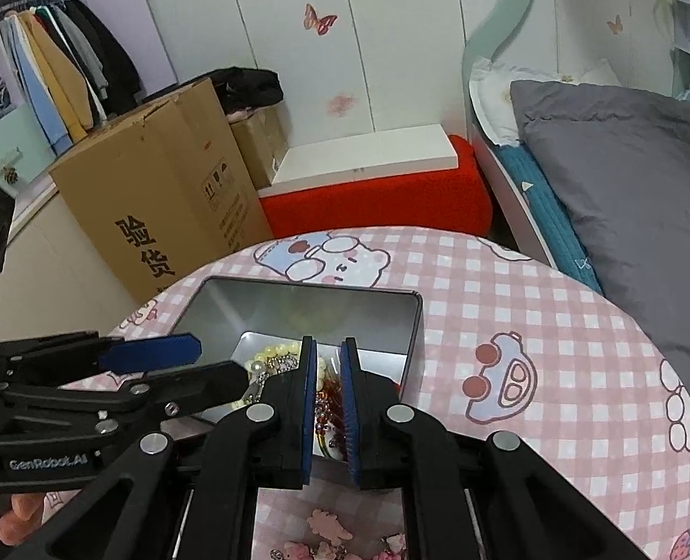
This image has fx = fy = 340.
Query: depth of the cardboard box at [170, 200]
Reply in plain English.
Result: Roughly 708 millimetres from the viewpoint.
Query: depth from camera for the round pink checked table at [547, 345]
Reply in plain English.
Result: Somewhere near 202 millimetres.
Query: What is the depth value of the white board at [372, 153]? Reply in plain English.
Result: 1117 millimetres.
Query: Which object has the greater depth, point [397, 265] or the open silver tin box at [380, 303]? Reply in plain English.
Result: Farther: point [397, 265]
